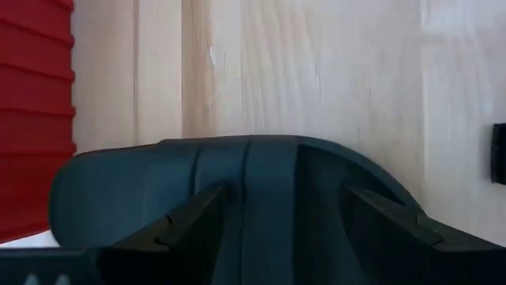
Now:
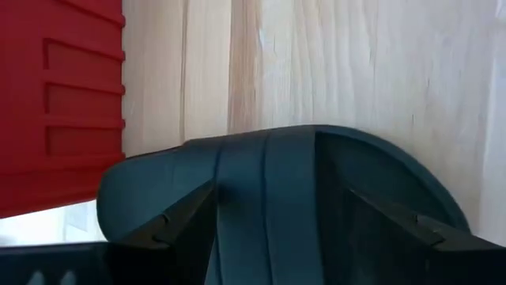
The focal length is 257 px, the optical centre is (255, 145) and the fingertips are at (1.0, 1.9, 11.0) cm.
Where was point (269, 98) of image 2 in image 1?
[223, 110]
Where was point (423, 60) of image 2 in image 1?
[363, 72]
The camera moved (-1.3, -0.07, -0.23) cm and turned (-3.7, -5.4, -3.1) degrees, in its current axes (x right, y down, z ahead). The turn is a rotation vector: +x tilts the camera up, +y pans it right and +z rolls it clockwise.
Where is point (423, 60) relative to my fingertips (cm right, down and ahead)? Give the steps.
Same point in image 1: (363, 72)
Lens distortion: small
With the camera's turn undone = (363, 72) rotated by (3.7, 5.4, 3.1) degrees = (400, 57)
Disparity in x = 400 − 423 = -23 px
Pixels from centre = 400 − 255 = 145 px
Depth = (focal length × move right − pixels from centre × move ahead) / disparity = (257 × (-1.3) − 145 × (-0.23)) / (-23) = (-334.1 − (-33.35)) / (-23) = -300.75 / (-23) = 13.1 cm
Right of the camera ≈ 8.7 cm
Down from the camera ≈ -4.4 cm
From the fingertips = (right, down, depth) − fingertips = (8.7, -4.4, 13.1) − (1.0, 1.9, 11.0) = (7.7, -6.3, 2.1) cm
If I closed now, would that point be between the fingertips? no
